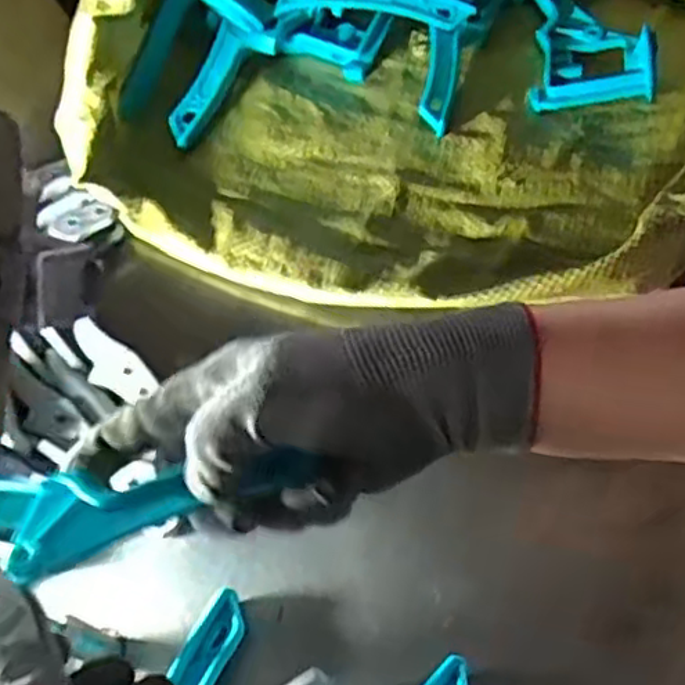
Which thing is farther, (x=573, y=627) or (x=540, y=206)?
(x=540, y=206)

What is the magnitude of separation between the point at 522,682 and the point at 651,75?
1.253 ft

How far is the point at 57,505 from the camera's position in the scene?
320 mm

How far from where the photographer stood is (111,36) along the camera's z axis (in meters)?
0.501

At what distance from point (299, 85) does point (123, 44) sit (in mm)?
116

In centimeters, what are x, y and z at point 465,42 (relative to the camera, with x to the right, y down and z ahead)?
(8.9, -20.5, 57.2)

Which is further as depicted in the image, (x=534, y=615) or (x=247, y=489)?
(x=534, y=615)

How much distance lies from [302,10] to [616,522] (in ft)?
1.291

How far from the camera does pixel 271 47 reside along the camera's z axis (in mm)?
573

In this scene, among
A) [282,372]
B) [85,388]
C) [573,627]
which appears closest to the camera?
[282,372]

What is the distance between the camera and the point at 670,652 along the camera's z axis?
0.340 m

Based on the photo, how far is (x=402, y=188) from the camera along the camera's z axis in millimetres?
507

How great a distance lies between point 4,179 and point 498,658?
0.276 meters

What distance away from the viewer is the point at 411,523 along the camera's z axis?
0.387 m

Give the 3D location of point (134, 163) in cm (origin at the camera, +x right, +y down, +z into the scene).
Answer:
(-12.5, -10.8, 54.3)

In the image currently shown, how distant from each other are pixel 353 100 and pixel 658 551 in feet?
1.190

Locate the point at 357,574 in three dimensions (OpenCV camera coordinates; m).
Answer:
(0.008, 0.114, 0.380)

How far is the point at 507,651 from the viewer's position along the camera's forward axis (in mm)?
352

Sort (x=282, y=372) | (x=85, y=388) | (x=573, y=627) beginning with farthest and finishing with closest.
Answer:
(x=85, y=388) → (x=573, y=627) → (x=282, y=372)

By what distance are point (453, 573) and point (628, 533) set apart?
90mm

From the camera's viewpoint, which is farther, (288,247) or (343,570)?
(288,247)

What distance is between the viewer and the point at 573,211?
0.481 m

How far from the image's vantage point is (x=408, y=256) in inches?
18.65
